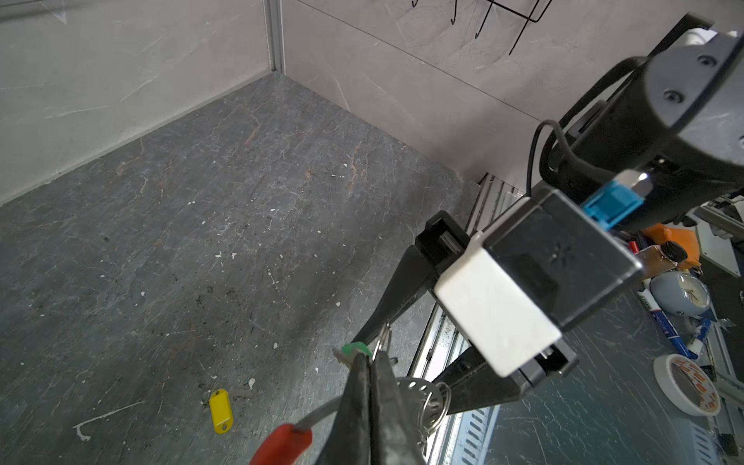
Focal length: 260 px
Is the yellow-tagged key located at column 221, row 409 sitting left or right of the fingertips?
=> left
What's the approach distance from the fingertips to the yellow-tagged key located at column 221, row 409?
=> 14.3 cm
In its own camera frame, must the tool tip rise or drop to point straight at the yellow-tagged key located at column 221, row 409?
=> down
